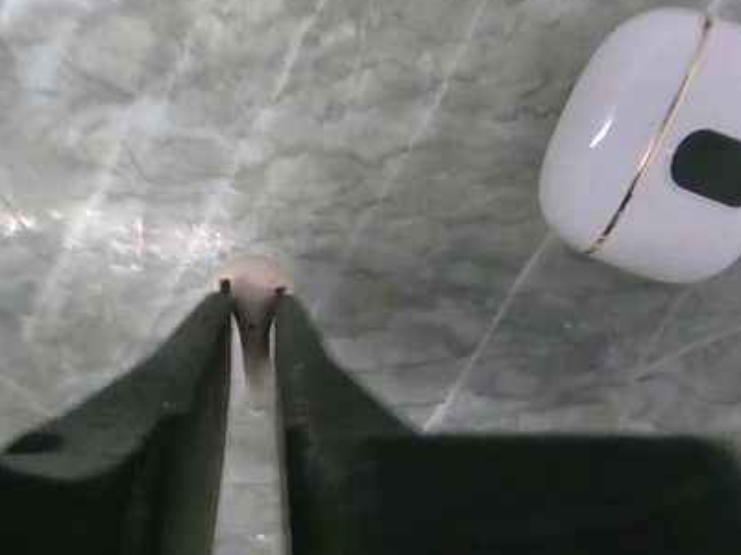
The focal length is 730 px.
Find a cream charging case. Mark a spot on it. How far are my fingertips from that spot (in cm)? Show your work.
Where the fingertips would meet: at (251, 310), depth ≈ 14.9 cm
Cream charging case: at (690, 121), depth ≈ 13.7 cm
Ahead = object depth - fingertip depth = 13.7 - 14.9 = -1.2 cm
Right of the fingertips ≈ 8.4 cm
Down from the fingertips ≈ -3.7 cm
Straight-line distance = sqrt(ahead^2 + right^2 + down^2) = sqrt((-1.2)^2 + 8.4^2 + (-3.7)^2) = 9.3 cm
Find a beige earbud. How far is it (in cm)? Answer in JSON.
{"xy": [254, 278], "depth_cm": 17.6}
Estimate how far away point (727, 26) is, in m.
0.137
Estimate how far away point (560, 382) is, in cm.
17.8
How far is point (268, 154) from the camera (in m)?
0.177
